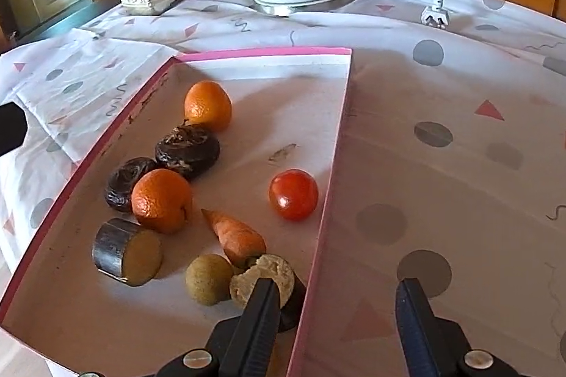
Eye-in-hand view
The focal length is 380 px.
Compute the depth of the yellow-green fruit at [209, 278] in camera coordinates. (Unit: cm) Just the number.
17.6

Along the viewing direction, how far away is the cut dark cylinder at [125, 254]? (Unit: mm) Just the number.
175

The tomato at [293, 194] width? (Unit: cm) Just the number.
2.9

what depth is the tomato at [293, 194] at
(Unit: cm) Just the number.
21.3

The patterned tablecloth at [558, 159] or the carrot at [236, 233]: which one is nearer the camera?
carrot

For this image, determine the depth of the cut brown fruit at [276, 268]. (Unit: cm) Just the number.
17.5

